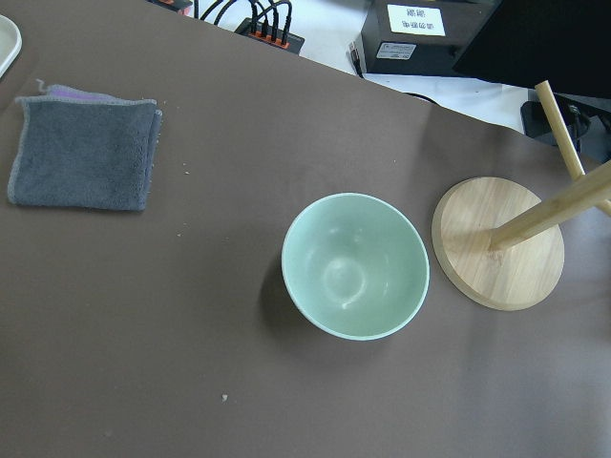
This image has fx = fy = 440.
Is the grey cloth at (x=86, y=153) small enough across to fit a 200mm opening? Yes or no?
yes
How much distance separates the camera from the wooden disc at (x=512, y=279)? Tell me briefly.
Close to 461mm.
What depth would a depth sensor at the camera report for the wooden stand at (x=497, y=238)? Tell me briefly.
Somewhere near 461mm.
